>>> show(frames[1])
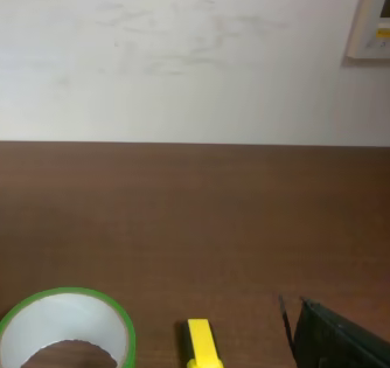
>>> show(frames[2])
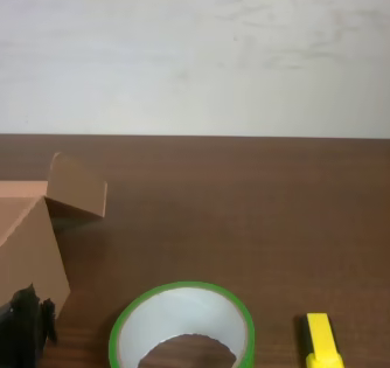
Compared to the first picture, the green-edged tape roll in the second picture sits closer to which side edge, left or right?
right
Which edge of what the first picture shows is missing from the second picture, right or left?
right
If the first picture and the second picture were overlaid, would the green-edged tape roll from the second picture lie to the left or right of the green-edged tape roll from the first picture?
right
